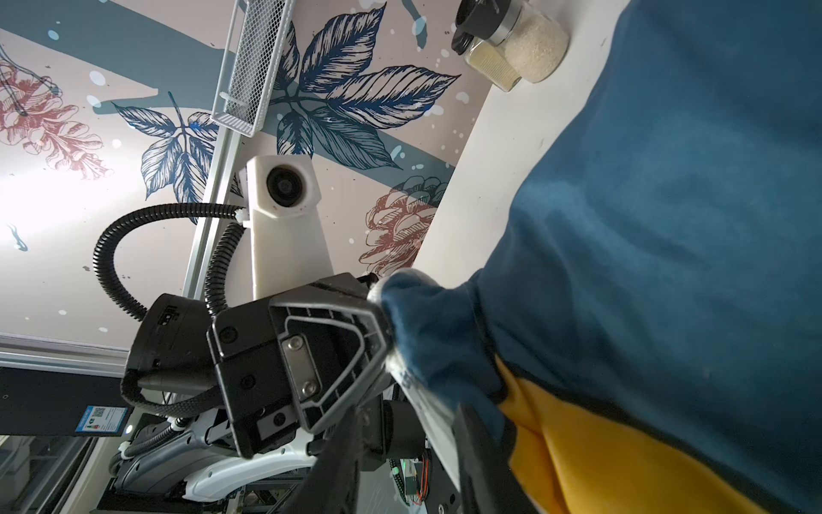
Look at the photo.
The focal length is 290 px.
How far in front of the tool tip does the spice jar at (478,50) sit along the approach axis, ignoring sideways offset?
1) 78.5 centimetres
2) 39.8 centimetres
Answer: 2
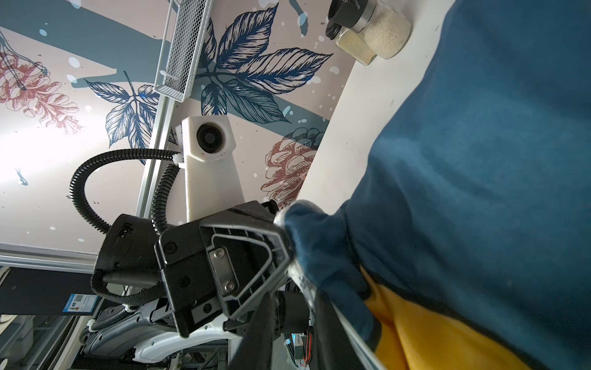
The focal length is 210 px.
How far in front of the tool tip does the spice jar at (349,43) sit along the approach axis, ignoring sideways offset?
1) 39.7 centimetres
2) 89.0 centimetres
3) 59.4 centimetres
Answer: 1
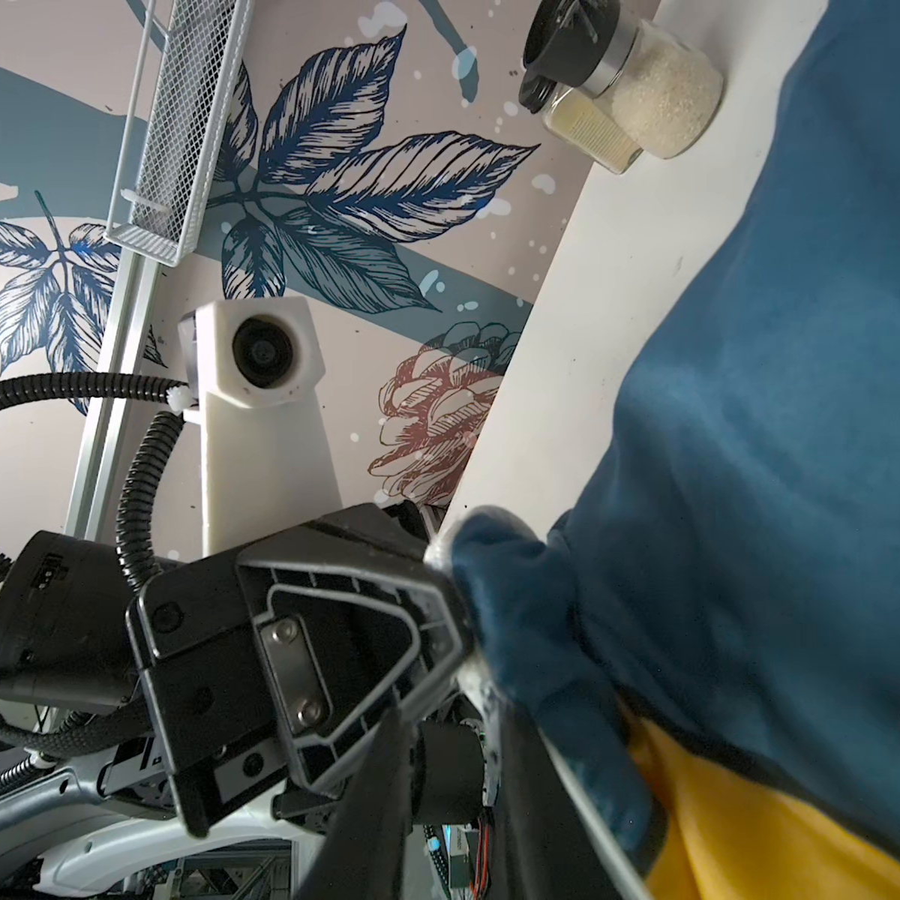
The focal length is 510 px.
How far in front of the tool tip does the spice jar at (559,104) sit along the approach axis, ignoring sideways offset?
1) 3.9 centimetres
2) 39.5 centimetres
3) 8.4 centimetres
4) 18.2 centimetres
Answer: 2
